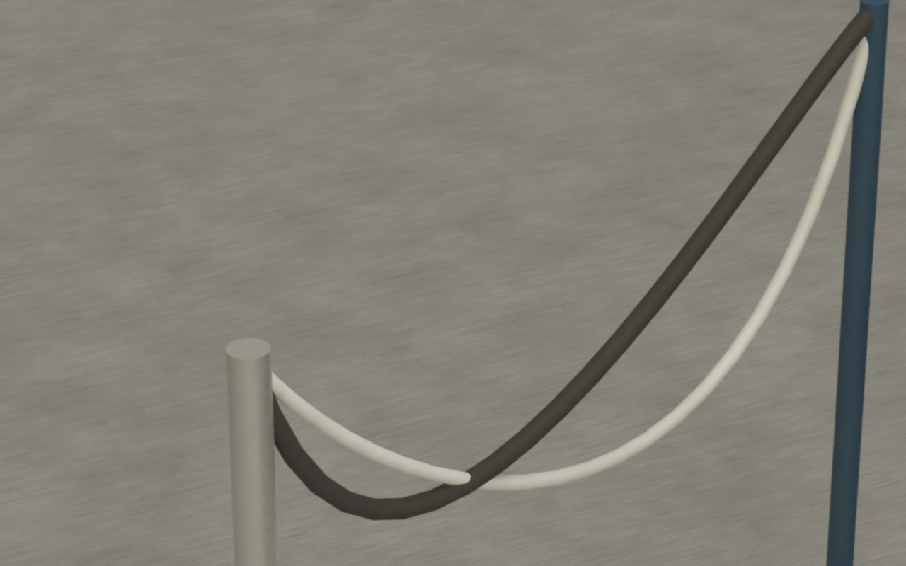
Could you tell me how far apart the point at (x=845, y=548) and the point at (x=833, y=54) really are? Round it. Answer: Estimated: 1 foot.
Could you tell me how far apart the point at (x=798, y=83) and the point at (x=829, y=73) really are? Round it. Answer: Estimated: 3 feet.
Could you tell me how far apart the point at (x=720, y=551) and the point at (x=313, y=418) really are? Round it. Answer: Estimated: 2 feet.
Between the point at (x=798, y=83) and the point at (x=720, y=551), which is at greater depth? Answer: The point at (x=798, y=83), by depth.
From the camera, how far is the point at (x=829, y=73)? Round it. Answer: Looks like 5 feet.
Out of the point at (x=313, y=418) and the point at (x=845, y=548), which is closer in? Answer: The point at (x=313, y=418), it seems.
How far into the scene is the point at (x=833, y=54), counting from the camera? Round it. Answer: Its depth is about 5 feet.
